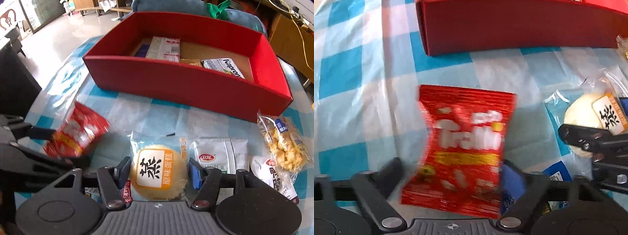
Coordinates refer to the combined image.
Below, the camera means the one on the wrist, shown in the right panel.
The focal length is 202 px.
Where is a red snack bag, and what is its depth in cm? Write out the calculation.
Pixel: (464, 150)
Opposite edges: (449, 212), (466, 88)
Span in the image = sqrt((466 - 449)**2 + (212 - 88)**2) = 125 px
True span ~ 9.3 cm
Distance = focal length * true span / span in the image = 202 * 9.3 / 125 = 15.0 cm
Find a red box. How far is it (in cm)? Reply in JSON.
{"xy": [506, 24], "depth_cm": 16.3}
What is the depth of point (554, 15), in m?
0.154
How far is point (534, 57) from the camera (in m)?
0.195
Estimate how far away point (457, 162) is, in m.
0.137
